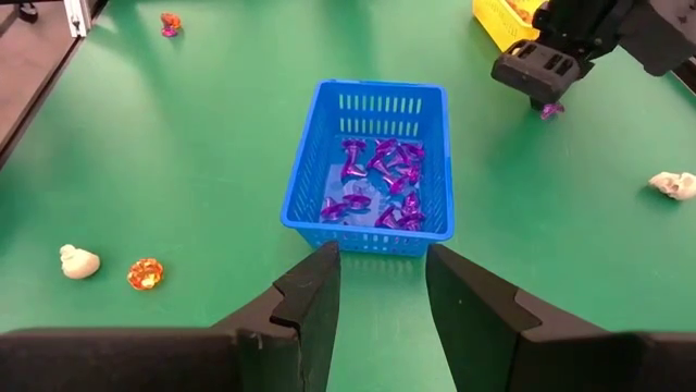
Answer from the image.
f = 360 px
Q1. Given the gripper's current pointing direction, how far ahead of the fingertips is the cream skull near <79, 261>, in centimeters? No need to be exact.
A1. 13 centimeters.

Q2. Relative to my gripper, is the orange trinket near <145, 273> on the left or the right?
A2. Left.

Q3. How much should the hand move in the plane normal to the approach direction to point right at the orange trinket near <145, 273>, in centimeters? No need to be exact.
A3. Left: 16 centimeters, down: 9 centimeters.

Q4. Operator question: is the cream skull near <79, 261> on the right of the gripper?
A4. No.

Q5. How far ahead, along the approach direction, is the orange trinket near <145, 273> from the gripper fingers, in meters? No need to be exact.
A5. 0.13 meters.

